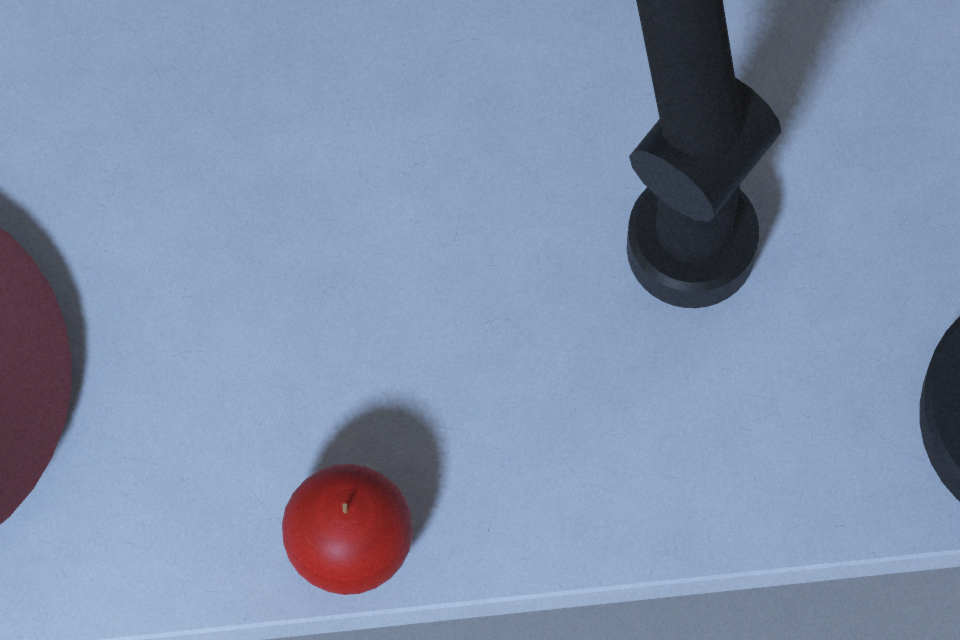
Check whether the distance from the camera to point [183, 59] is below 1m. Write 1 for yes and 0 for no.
0
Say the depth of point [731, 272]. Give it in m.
2.25
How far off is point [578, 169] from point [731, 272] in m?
0.12
